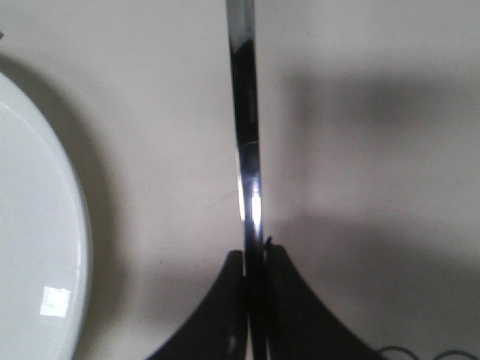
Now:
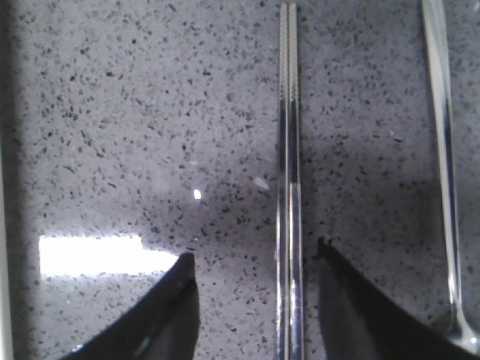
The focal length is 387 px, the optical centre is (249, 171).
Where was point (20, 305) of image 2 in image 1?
out of view
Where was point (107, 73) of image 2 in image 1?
out of view
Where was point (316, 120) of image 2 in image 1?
out of view
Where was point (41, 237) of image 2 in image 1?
out of view
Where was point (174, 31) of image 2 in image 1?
out of view
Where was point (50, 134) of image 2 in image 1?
out of view
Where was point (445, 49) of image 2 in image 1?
out of view
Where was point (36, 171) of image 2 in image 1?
out of view
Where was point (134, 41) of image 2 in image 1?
out of view
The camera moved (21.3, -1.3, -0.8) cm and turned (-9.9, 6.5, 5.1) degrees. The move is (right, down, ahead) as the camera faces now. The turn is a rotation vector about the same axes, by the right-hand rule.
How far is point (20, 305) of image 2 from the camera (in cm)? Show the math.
Same point in image 1: out of view, so can't triangulate
Depth ~ 17.0 cm
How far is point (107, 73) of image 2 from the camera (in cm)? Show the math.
Same point in image 1: out of view, so can't triangulate
Depth ~ 16.6 cm
